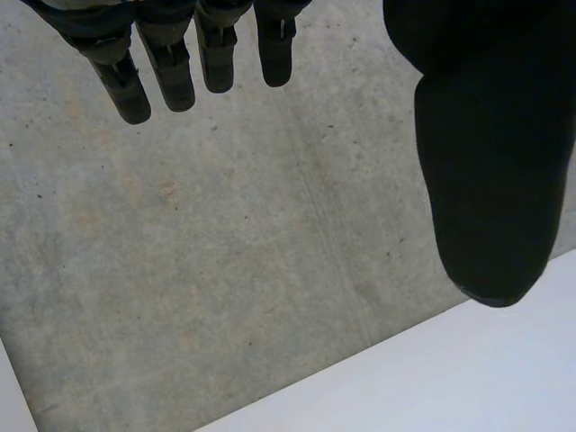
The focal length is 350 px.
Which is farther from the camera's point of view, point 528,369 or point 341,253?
point 341,253

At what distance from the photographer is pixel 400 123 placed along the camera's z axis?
2.323ft

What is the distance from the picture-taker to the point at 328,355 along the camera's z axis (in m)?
0.663

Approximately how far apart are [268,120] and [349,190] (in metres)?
0.203

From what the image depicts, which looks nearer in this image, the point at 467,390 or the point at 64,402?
the point at 467,390

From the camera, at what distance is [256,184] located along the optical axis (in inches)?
25.55

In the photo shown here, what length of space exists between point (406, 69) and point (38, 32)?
67.1cm

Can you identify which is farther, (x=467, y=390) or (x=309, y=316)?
(x=309, y=316)

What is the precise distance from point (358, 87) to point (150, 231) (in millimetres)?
477

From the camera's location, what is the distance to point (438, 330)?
25.47 inches

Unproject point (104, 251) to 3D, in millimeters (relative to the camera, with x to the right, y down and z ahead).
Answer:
(-312, 55, 596)

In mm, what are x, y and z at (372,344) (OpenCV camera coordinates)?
(160, 242, 679)

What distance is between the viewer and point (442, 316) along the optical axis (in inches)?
27.27

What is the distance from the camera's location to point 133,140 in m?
0.611

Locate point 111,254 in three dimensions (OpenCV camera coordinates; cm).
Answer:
(-30.2, 6.0, 59.8)

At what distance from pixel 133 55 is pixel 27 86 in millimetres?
179

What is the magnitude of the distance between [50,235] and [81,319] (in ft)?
0.487

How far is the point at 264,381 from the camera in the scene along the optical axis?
63.9cm

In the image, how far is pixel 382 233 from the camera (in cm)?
69.4

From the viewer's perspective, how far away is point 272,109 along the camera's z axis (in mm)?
659

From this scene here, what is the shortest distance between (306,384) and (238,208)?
0.339 metres
